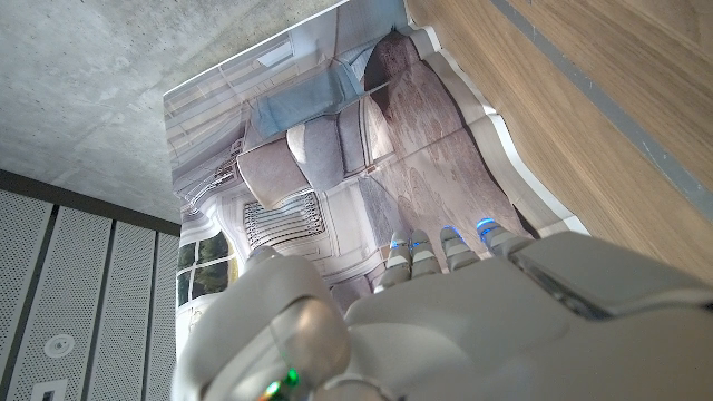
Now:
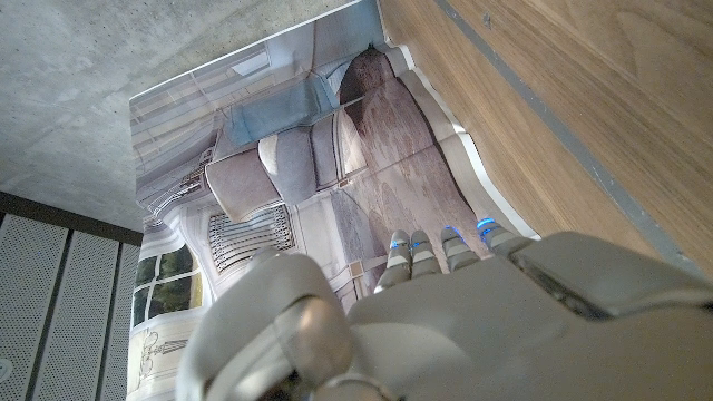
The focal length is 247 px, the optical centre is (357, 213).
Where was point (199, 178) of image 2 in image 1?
[232, 168]
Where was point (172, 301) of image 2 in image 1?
[211, 283]
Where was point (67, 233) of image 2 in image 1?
[111, 223]
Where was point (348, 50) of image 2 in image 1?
[370, 35]
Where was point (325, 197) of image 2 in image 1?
[353, 184]
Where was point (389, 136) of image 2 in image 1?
[416, 121]
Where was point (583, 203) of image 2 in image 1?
[629, 180]
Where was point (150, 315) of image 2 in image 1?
[194, 296]
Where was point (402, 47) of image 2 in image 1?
[427, 28]
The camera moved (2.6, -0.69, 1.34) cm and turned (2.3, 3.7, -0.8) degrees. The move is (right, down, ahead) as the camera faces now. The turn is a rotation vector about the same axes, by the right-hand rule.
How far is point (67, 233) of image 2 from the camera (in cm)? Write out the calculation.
Match in image 1: (111, 223)
Lens distortion: small
Corrected for the turn = (111, 223) rotated by (-2.3, -3.7, 0.8) degrees = (76, 230)
Disparity in x = 76 − 67 = 9 px, too small to triangulate
Estimated depth ≈ 111.8 cm
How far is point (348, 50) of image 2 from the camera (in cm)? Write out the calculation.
Match in image 1: (370, 35)
Lens distortion: small, but non-square pixels can throw off triangulation
Estimated depth ≈ 77.7 cm
